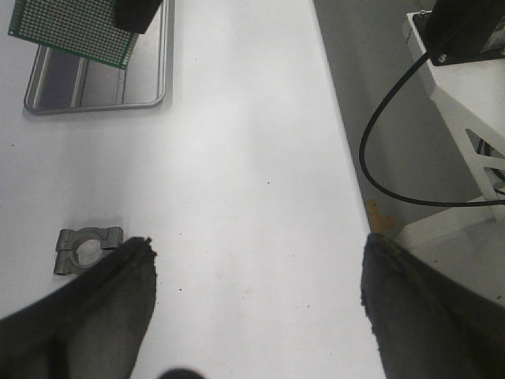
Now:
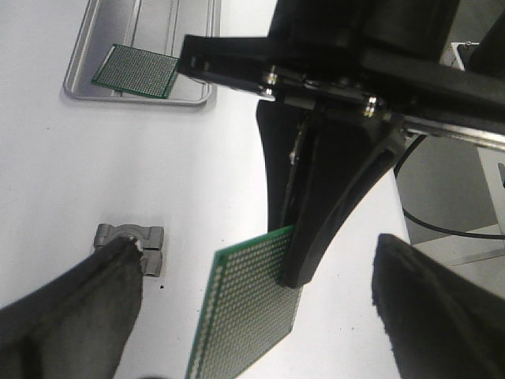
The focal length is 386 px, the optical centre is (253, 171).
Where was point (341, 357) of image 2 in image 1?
[298, 334]
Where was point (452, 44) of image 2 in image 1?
[407, 15]
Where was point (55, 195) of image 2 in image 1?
[21, 207]
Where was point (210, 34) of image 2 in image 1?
[164, 35]
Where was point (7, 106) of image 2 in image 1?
out of view
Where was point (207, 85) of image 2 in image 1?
[162, 86]
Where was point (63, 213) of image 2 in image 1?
[28, 223]
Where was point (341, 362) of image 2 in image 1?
[298, 339]
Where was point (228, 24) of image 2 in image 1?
[182, 24]
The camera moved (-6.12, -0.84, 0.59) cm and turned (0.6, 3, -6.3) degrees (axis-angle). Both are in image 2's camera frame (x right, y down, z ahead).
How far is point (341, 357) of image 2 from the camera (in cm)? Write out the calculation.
Match in image 1: (298, 334)
Lens distortion: small
Without the rotation = (298, 334) rotated by (-0.6, -3, 6.3) degrees = (259, 341)
Parallax in x = 259 − 341 = -82 px
Pixels from centre = 259 − 253 = 6 px
Depth = (focal length × move right − pixels from centre × move ahead) ÷ parallax = (386 × (-6.12) − 6 × 0.59) ÷ (-82) = (-2362.32 − 3.54) ÷ (-82) = -2365.86 ÷ (-82) = 28.9 cm
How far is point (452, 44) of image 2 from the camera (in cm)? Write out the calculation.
Match in image 1: (407, 15)
Lens distortion: small
Without the rotation = (407, 15) rotated by (-0.6, -3, 6.3) degrees = (399, 39)
Parallax in x = 399 − 452 = -53 px
Pixels from centre = 399 − 253 = 146 px
Depth = (focal length × move right − pixels from centre × move ahead) ÷ parallax = (386 × (-6.12) − 146 × 0.59) ÷ (-53) = (-2362.32 − 86.14) ÷ (-53) = -2448.46 ÷ (-53) = 46.2 cm
